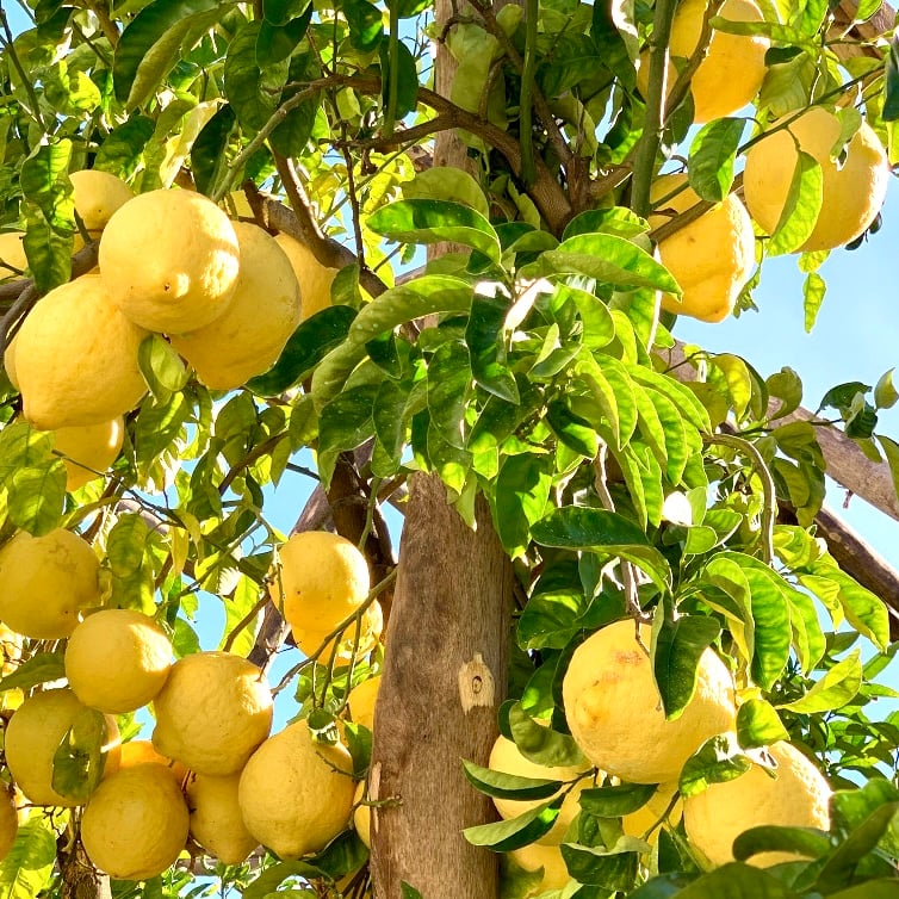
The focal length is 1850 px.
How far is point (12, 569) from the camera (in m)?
1.53
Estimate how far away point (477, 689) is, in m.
1.44
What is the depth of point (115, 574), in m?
1.61
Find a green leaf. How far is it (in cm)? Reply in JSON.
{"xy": [435, 225], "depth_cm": 115.2}
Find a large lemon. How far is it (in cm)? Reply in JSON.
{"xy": [637, 707], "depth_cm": 110.6}
